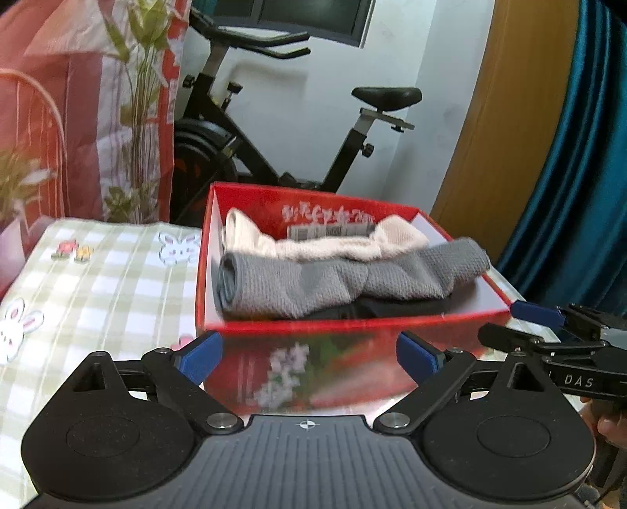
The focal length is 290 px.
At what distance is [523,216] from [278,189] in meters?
0.834

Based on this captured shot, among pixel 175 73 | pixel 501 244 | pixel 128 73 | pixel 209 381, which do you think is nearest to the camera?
pixel 209 381

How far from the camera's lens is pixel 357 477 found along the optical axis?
43 mm

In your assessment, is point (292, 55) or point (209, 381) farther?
point (292, 55)

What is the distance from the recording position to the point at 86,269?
0.335 m

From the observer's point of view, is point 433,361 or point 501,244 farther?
point 501,244

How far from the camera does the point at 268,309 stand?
224mm

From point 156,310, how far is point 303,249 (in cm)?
19.5

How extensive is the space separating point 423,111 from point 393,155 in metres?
0.299

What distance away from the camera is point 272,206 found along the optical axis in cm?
36.9

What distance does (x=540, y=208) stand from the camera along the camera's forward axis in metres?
0.706

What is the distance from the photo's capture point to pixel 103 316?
0.286m

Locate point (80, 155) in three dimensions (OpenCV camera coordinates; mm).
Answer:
(-470, -225, 436)

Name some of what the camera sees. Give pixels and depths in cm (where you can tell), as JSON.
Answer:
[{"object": "red box", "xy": [352, 325], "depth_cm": 19.1}, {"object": "blue curtain", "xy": [580, 156]}, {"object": "grey knitted cloth", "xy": [345, 278], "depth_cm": 27.8}, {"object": "green checked tablecloth", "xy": [98, 282], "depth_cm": 32.5}, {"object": "cream knitted cloth", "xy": [333, 244], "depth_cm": 34.9}]

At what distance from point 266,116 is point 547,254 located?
4.041 ft

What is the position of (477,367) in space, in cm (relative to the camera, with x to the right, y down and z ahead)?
(5.7, 3.5, 8.2)

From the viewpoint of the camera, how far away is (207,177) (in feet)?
3.352

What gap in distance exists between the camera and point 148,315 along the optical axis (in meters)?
0.310
